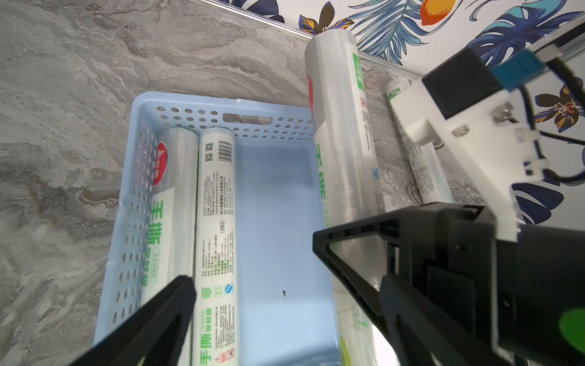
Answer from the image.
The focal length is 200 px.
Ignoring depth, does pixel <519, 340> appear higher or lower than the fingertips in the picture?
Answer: lower
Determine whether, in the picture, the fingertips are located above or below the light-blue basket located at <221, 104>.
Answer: below
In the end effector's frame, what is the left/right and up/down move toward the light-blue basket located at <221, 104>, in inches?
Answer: 3.1 left, 1.8 up
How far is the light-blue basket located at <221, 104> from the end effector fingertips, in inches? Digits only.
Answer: 8.4
